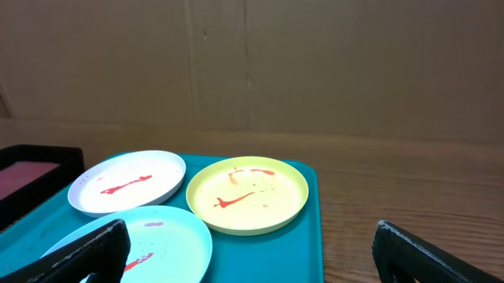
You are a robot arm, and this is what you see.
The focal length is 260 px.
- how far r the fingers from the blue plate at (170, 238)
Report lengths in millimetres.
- about 268 millimetres
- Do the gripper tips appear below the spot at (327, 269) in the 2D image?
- no
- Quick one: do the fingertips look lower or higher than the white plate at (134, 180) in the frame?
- lower
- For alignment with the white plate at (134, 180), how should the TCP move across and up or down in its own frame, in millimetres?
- 209 millimetres to the left and 183 millimetres down
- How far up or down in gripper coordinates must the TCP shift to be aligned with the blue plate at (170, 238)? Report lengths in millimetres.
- 179 millimetres down
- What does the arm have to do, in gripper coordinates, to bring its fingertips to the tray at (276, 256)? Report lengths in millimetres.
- 30 millimetres to the right, 177 millimetres down and 144 millimetres forward
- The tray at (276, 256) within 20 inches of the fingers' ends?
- yes
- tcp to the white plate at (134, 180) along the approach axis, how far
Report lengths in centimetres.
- about 31.2 centimetres
